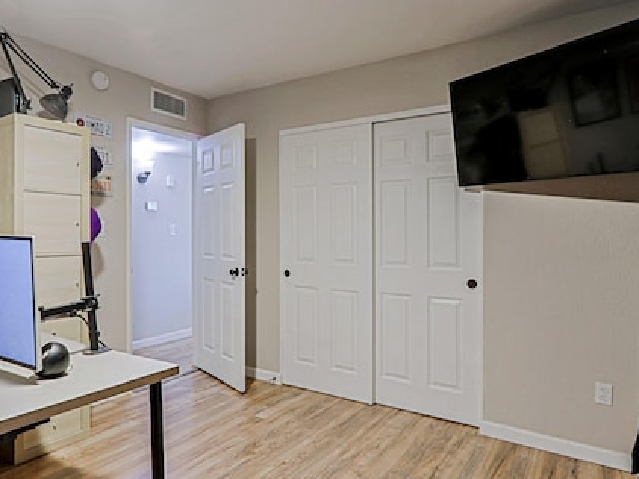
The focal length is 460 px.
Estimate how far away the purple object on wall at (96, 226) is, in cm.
310.0
